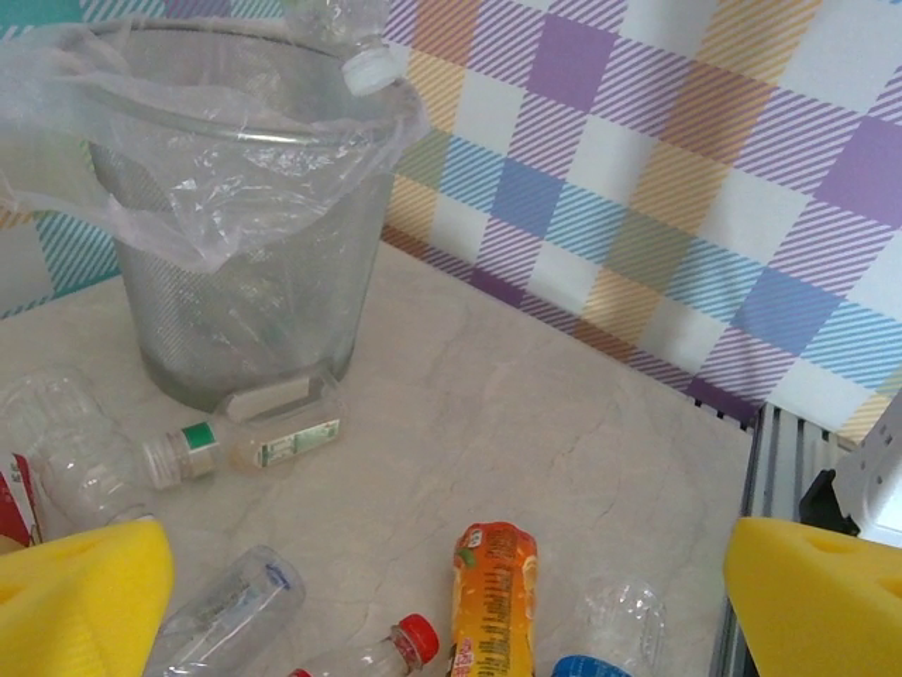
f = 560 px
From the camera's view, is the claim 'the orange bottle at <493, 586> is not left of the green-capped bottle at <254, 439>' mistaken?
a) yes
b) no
b
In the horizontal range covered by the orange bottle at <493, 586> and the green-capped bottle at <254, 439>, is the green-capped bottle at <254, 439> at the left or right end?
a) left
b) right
a
